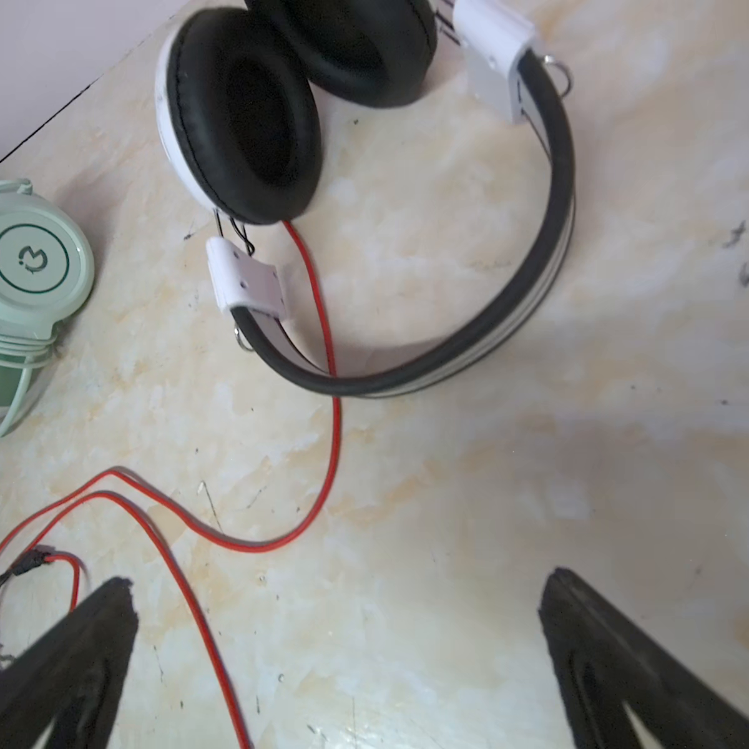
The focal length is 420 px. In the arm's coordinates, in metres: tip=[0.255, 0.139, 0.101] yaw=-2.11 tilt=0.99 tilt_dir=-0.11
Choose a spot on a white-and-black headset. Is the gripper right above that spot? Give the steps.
White-and-black headset: pixel (240, 60)
Spot straight below the gripper: (455, 572)
Gap right in the picture ≈ -0.058 m
Gap up in the picture ≈ 0.221 m
Picture right, in the arm's axes = (cos(yaw), sin(yaw)) = (cos(-2.11), sin(-2.11)) = (-0.513, -0.858)
Picture up, in the arm's axes = (-sin(yaw), cos(yaw)) = (0.858, -0.513)
Move = gap right · picture right + gap up · picture up = -0.058 · (-0.513, -0.858) + 0.221 · (0.858, -0.513) = (0.219, -0.064) m
Target = tip + move = (0.255, 0.139) + (0.219, -0.064) = (0.474, 0.075) m
Length of the move = √(0.219² + (-0.064)²) = 0.228 m
Lined up (within 0.02 m)? 0.228 ≥ 0.02, so no
